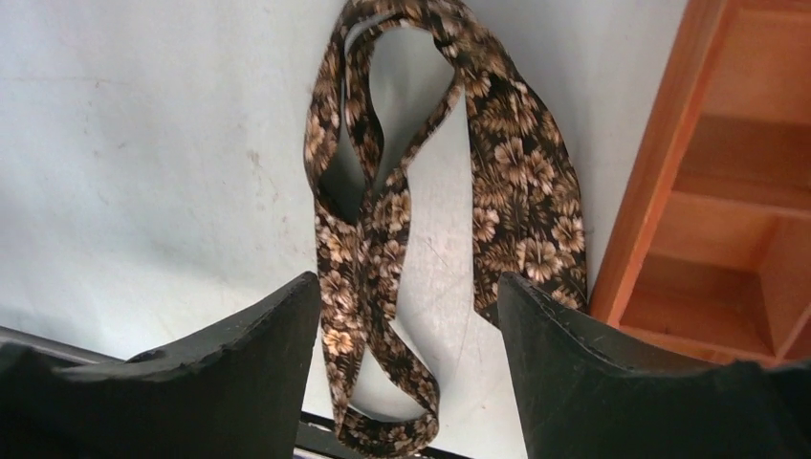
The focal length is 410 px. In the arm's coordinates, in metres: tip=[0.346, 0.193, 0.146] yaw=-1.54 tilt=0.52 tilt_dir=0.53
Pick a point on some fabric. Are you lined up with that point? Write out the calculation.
Fabric: at (528, 219)
Spot straight below the gripper: (466, 170)
Offset right in the picture ≈ 0.042 m
Offset up in the picture ≈ -0.026 m
Picture right, in the arm's axes = (cos(yaw), sin(yaw)) = (cos(-1.54), sin(-1.54)) = (0.031, -1.000)
Picture up, in the arm's axes = (-sin(yaw), cos(yaw)) = (1.000, 0.031)
Move = offset right · picture right + offset up · picture up = 0.042 · (0.031, -1.000) + (-0.026) · (1.000, 0.031) = (-0.025, -0.043) m
Target = tip + move = (0.346, 0.193) + (-0.025, -0.043) = (0.321, 0.150) m
Length of the move = √((-0.025)² + (-0.043)²) = 0.050 m
Lined up (within 0.02 m)? 0.050 ≥ 0.02, so no
